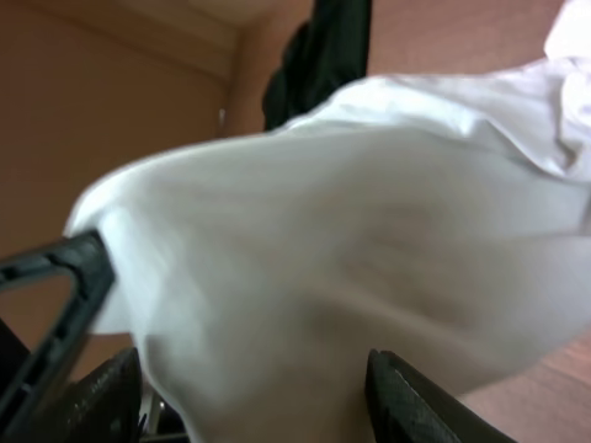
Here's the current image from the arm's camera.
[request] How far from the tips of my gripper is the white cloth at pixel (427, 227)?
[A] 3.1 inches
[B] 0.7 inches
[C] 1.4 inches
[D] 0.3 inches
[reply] [A] 3.1 inches
